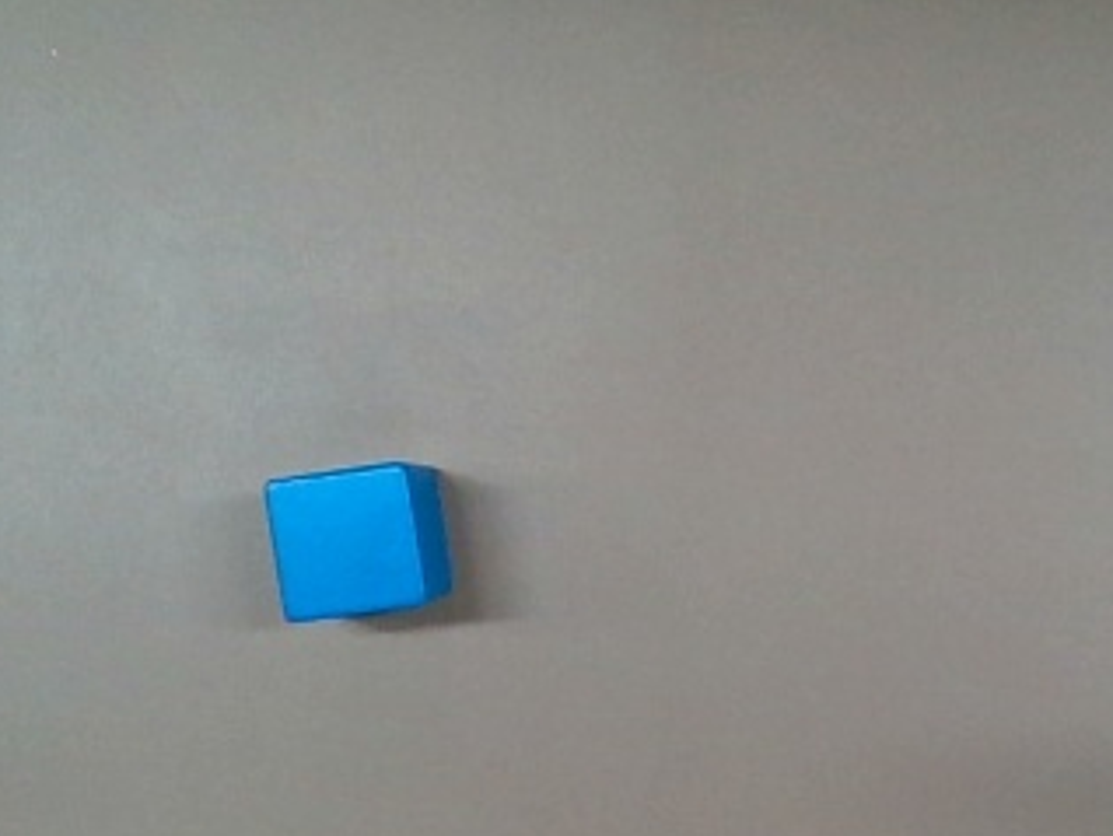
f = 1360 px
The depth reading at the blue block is 45.3 cm.
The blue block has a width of 5.9 cm.
